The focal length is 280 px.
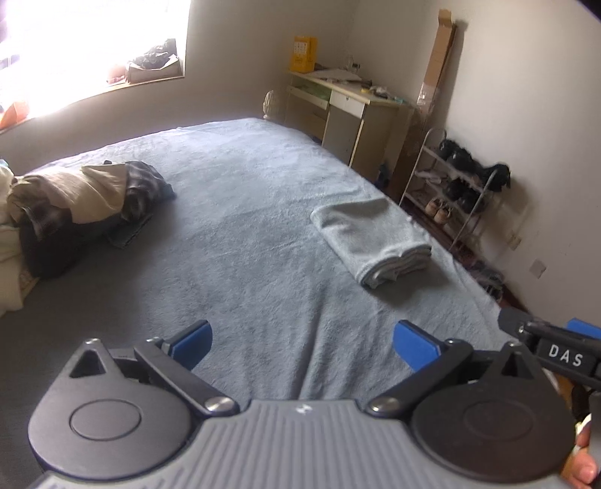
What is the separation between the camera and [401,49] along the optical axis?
147.9 cm

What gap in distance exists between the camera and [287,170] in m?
0.935

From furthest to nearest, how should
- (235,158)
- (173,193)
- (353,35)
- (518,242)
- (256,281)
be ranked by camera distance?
(353,35) > (518,242) > (235,158) > (173,193) > (256,281)

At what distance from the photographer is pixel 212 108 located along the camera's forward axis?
5.631 feet

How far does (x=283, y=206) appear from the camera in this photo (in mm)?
775

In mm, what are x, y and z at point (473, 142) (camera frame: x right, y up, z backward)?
(1033, 680, -1355)

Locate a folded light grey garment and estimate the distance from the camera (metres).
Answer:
(370,241), 0.675 metres

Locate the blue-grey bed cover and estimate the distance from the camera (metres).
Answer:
(240, 211), 0.735 metres

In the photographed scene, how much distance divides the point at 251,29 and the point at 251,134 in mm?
1113

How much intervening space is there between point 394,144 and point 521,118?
0.894 meters

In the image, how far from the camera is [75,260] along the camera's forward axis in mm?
522

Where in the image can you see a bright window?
[75,45]

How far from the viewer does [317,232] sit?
72.1 cm

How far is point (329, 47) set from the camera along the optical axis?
1780 mm

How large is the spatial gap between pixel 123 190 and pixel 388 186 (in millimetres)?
1708

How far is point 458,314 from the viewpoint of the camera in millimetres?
606

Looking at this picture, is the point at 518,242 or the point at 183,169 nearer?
the point at 183,169

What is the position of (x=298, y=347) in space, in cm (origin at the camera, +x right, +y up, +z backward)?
(-0.6, -16.4, -49.3)

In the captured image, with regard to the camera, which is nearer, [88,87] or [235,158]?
[235,158]

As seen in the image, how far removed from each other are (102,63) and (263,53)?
1262 mm
